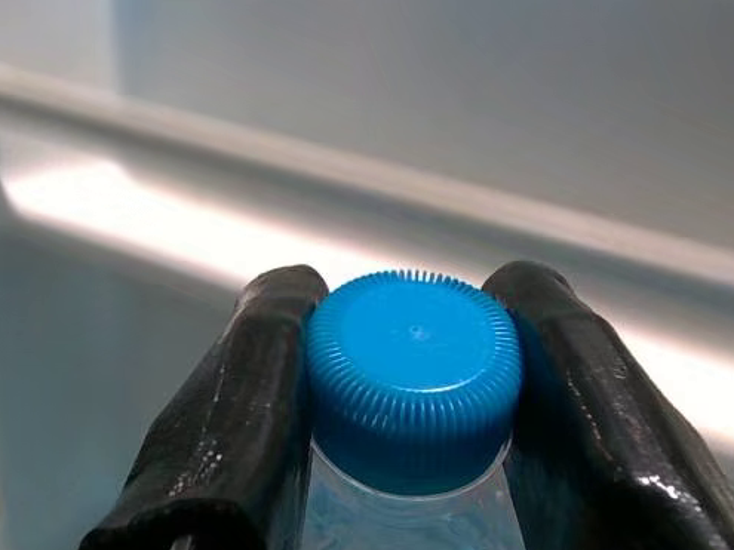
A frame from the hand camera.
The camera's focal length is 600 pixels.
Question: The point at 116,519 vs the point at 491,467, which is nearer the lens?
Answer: the point at 116,519

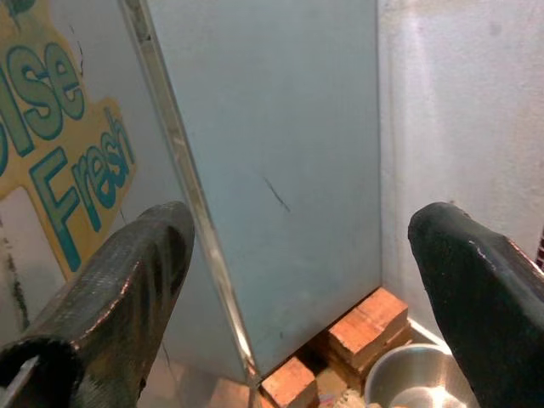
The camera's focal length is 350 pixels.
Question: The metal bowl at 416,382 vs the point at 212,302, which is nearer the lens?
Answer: the point at 212,302

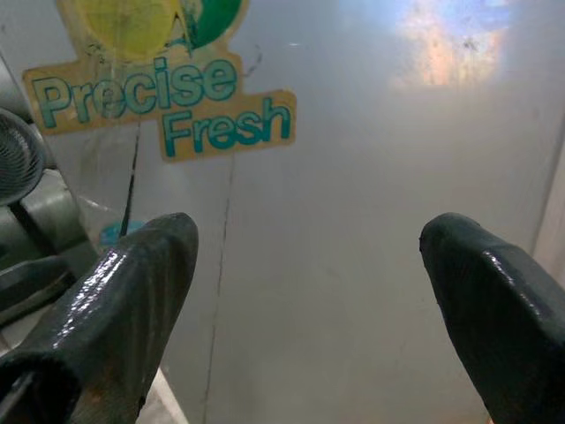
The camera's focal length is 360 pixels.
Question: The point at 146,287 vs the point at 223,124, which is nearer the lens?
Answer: the point at 146,287

